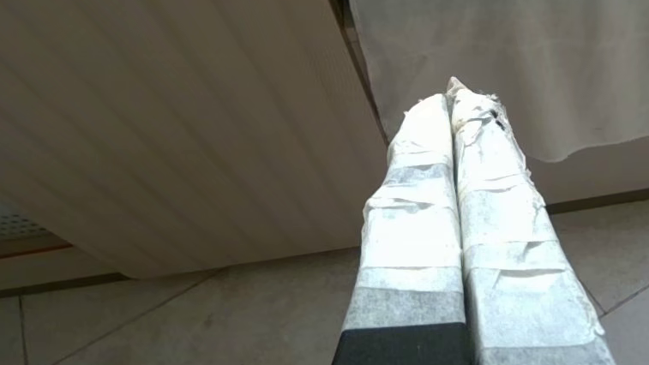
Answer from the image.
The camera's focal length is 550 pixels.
Of the spot at pixel 318,290 and the spot at pixel 85,61, the lower depth value goes to the spot at pixel 85,61.
The estimated depth of the spot at pixel 342,110 from the camera is 47.9cm.
In this photo, of the spot at pixel 47,354 and the spot at pixel 127,144, the one closer to the camera is the spot at pixel 127,144.
Along the camera's viewing axis, the spot at pixel 119,30 is 40.3cm out.
From where the picture was taken, the spot at pixel 265,321 is about 76.8cm away.
